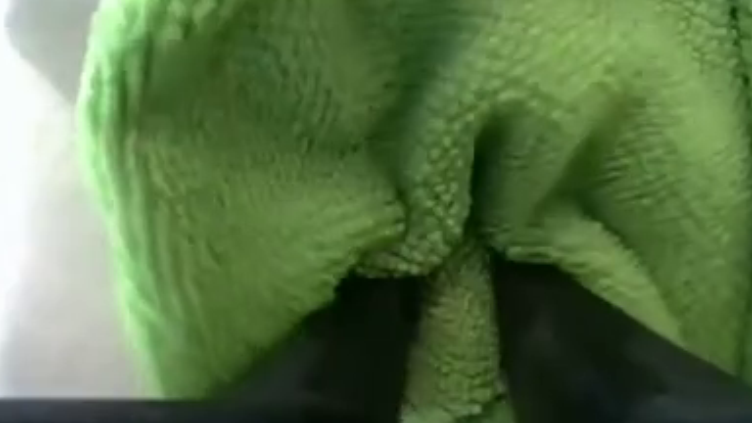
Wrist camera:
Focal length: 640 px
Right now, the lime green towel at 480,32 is 1.7 inches from the gripper tips.
